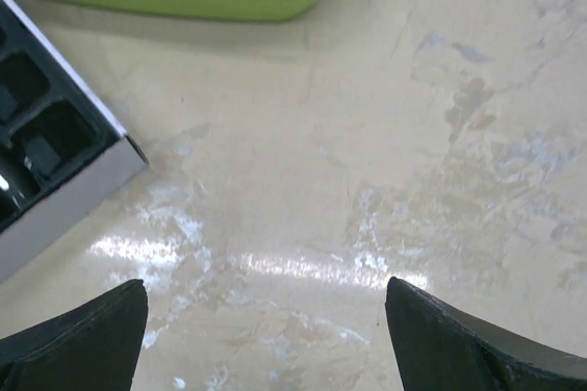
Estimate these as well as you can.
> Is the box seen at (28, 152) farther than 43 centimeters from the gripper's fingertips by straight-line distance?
no
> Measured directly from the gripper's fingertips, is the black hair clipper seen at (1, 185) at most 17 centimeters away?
no
